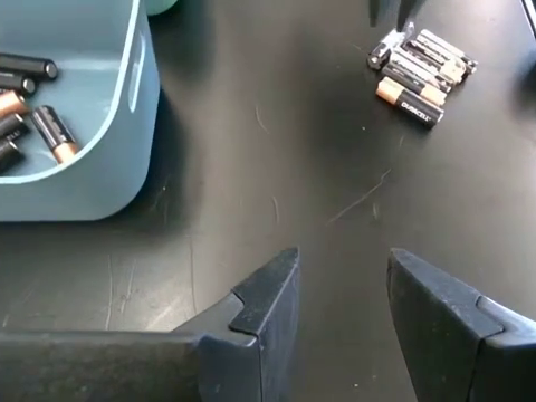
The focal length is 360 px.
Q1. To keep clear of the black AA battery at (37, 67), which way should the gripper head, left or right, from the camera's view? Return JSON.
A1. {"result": "right"}

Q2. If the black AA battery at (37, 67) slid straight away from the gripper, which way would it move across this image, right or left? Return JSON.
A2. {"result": "left"}

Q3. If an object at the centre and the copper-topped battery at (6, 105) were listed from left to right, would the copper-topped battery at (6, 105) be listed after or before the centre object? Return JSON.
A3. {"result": "before"}

